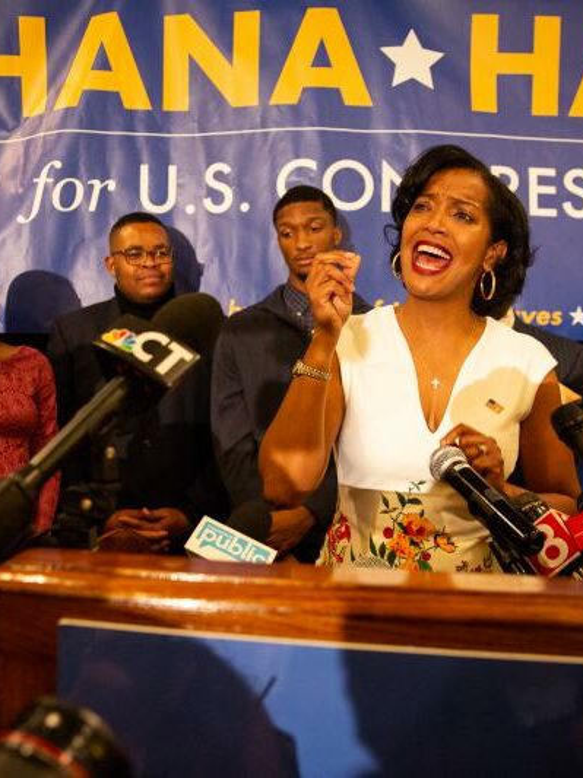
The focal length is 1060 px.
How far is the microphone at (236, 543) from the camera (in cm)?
156.2
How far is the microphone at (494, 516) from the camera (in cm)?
158.9
